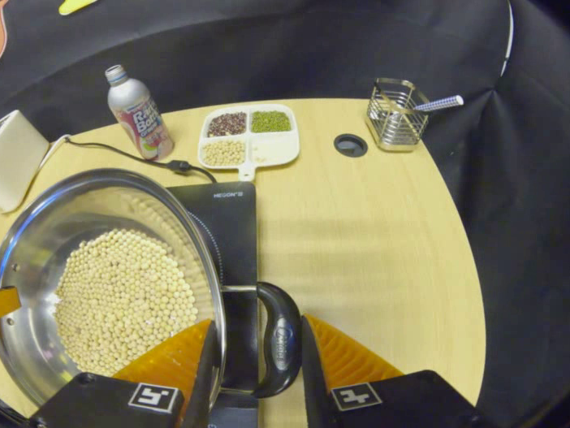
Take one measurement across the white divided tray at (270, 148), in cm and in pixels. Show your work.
True size ≈ 16.3 cm
Opposite edges: (198, 146), (299, 139)
Size in pixels = √((299 − 198)² + (146 − 139)²) = 101 px
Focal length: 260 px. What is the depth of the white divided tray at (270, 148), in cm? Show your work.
Distance = focal length × true size / size in pixels = 260 × 16.3 / 101 = 42.0 cm
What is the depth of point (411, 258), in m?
0.28
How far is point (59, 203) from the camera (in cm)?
20.2
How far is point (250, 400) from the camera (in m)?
0.17
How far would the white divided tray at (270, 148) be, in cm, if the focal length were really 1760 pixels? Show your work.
Distance = focal length × true size / size in pixels = 1760 × 16.3 / 101 = 284.0 cm
